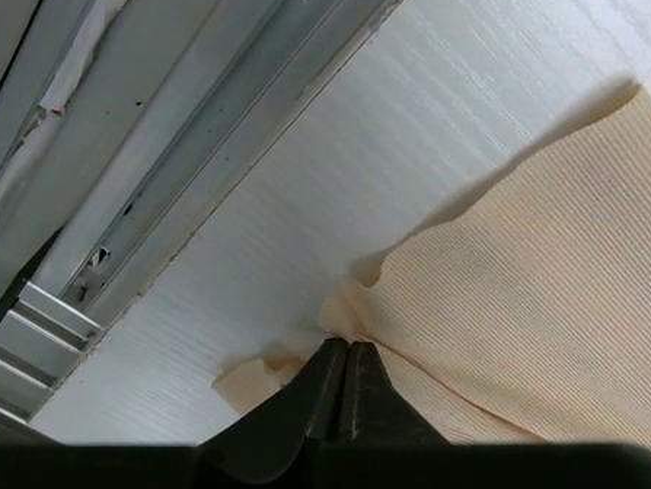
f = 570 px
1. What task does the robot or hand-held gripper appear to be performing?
Grasping or moving a piece of fabric
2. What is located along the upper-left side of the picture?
It is a set of grey metal tracks or rails running diagonally, resembling a sliding window or door frame.
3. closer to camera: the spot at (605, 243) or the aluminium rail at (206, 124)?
The spot at (605, 243).
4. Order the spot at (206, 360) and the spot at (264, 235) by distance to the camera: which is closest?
The spot at (264, 235).
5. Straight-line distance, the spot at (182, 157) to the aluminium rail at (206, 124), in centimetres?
1.2cm.
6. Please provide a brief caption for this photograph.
Gripper at a beige cloth on a white surface
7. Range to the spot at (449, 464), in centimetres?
3.2cm.
